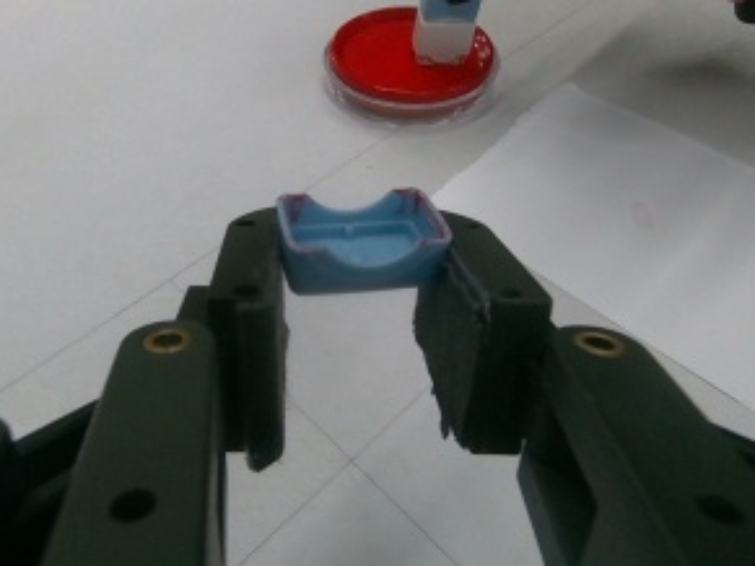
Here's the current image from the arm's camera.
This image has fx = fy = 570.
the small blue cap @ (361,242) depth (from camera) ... 11.2 centimetres
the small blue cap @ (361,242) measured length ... 3.1 centimetres
